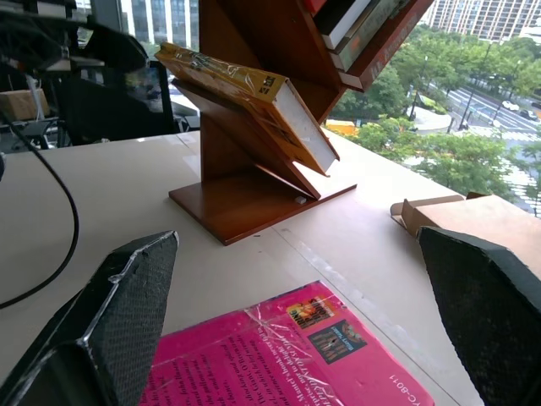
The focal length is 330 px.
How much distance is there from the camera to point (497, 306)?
0.219 ft

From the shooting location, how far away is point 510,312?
63 mm

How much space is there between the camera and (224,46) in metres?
0.486

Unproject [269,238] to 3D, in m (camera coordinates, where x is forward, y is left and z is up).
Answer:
(0.440, -0.005, -0.047)

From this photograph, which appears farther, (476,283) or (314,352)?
(314,352)

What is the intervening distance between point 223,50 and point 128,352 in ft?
1.615

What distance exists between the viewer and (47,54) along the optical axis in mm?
236

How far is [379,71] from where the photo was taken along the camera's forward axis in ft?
1.392

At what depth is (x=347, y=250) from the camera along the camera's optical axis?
425 mm

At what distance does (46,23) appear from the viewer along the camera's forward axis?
0.235 m

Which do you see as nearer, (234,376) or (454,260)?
(454,260)

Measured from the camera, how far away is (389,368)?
0.266m

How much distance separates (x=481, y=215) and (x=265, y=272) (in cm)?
30.0

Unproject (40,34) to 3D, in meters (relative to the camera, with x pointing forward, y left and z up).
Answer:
(0.227, 0.156, 0.116)

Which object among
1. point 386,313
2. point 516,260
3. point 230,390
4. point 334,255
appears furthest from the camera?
point 334,255

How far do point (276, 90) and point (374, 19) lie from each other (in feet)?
0.686

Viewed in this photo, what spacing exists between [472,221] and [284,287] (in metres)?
0.264
